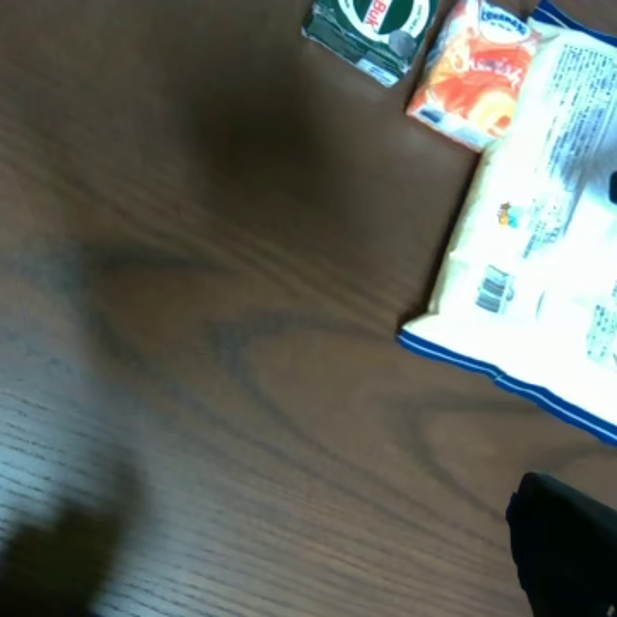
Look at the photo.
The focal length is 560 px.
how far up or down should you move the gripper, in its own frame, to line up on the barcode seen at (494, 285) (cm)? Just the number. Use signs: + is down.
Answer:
4.6
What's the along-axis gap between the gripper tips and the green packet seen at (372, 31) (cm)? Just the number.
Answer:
25.5
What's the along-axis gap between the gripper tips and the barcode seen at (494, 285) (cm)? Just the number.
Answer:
20.1
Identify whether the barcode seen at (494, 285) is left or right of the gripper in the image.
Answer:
right
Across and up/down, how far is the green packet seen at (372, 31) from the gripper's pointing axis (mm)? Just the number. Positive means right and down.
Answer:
72, -76
